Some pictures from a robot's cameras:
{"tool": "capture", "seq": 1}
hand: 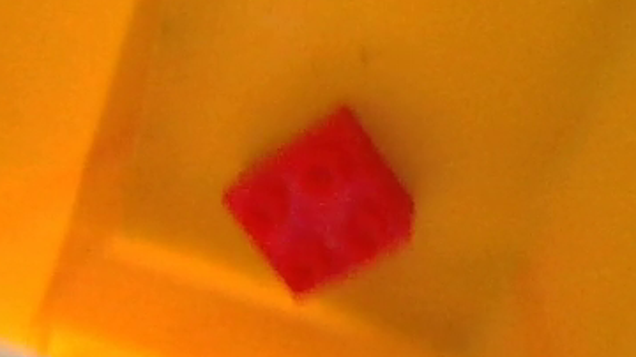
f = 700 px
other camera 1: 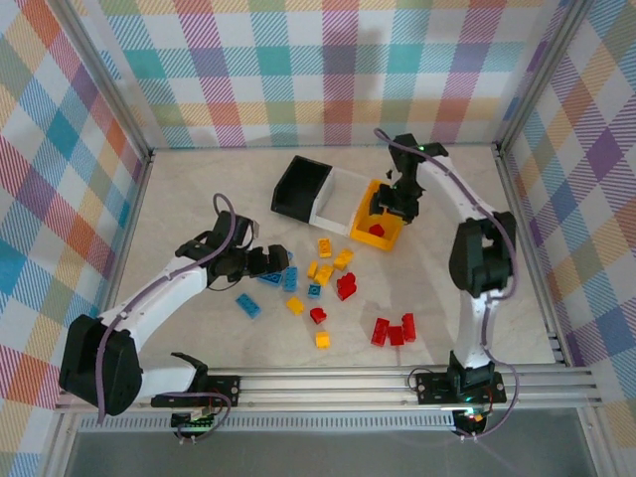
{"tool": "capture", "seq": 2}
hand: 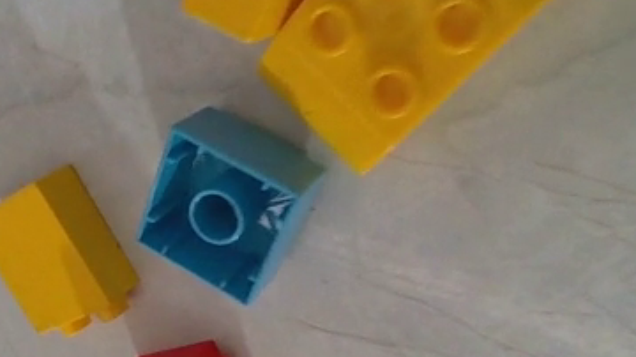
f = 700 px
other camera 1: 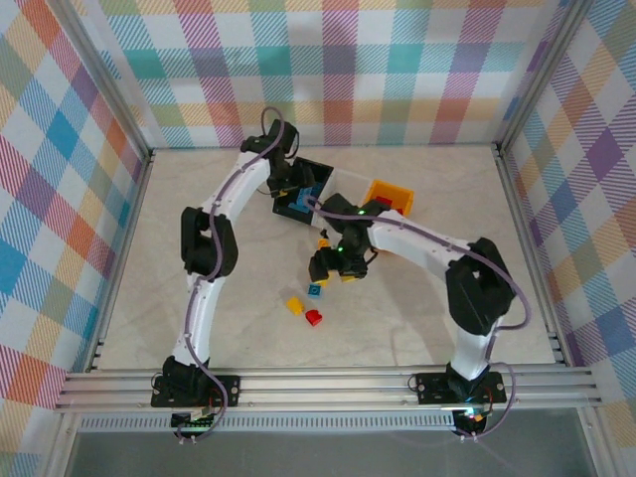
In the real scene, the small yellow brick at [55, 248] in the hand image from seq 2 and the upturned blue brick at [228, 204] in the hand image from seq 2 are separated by 5.4 cm, point to point.
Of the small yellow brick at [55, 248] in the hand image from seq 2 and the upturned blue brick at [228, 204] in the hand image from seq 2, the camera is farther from the small yellow brick.
